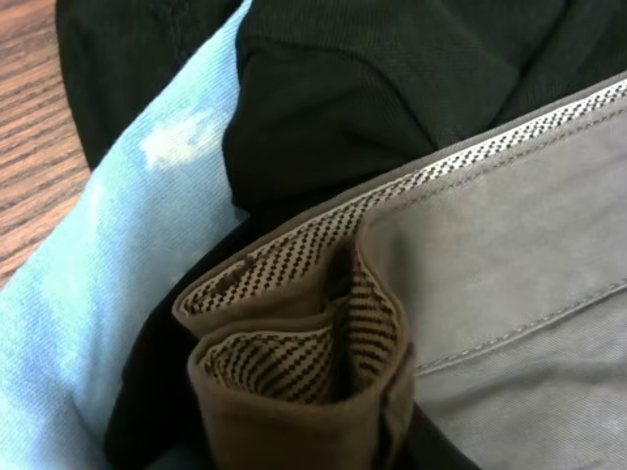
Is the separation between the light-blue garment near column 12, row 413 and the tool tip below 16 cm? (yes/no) yes
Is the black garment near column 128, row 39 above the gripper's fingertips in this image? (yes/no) yes
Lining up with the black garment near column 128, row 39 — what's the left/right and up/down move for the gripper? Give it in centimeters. 4.2 cm to the left, then 7.1 cm up
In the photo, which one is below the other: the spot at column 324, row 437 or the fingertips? the spot at column 324, row 437
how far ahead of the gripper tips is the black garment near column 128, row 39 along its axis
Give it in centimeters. about 3.4 cm
